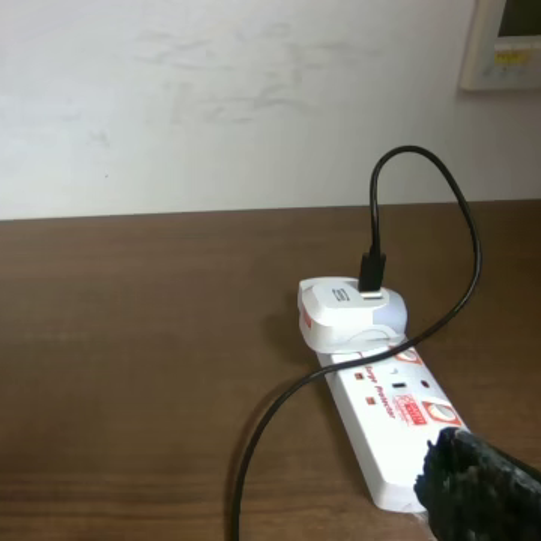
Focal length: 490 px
the white adapter near <394, 406> along-axis distance ahead of gripper: 0.163 meters.
required lateral move for the white adapter near <394, 406>: Right.
